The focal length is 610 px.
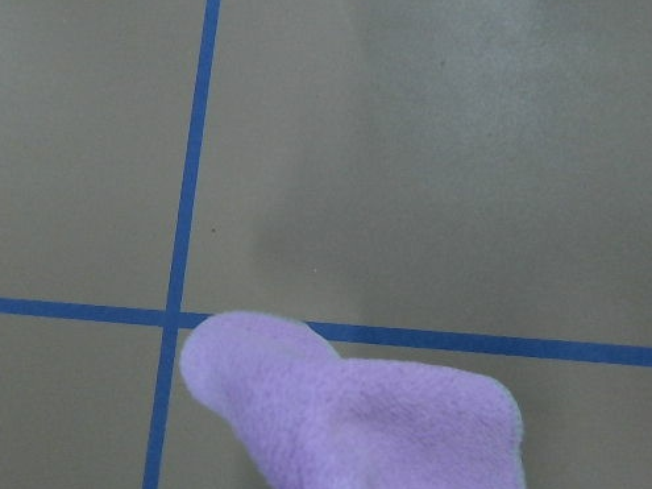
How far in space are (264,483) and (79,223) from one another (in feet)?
0.67

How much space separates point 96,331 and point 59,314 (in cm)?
2.9

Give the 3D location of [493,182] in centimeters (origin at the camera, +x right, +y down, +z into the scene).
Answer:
(9.7, -3.6, 35.2)

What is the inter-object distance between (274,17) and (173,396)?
25.0 centimetres

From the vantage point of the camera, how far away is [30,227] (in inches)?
16.25

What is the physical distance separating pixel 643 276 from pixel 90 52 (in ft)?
1.25

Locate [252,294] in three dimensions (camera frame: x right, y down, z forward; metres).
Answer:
(-0.045, 0.031, 0.372)

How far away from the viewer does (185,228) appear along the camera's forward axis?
389 mm

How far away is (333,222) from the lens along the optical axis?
1.209 feet

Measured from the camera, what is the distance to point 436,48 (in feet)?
1.22

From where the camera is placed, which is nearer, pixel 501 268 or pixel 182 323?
pixel 501 268

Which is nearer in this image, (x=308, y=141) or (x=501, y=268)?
(x=501, y=268)

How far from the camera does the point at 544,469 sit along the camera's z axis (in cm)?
32.1

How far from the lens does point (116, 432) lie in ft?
1.23

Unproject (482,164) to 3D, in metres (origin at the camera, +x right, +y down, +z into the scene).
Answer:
(0.091, -0.047, 0.355)

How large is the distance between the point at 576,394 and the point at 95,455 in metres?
0.28

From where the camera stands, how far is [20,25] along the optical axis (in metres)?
0.44

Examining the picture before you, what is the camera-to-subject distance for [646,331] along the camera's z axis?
0.32m

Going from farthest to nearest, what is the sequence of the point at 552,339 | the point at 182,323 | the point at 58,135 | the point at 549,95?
the point at 58,135 > the point at 182,323 > the point at 549,95 > the point at 552,339

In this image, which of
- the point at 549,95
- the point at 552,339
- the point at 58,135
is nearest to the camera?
the point at 552,339

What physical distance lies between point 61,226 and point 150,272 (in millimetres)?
74

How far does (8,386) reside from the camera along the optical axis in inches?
15.60
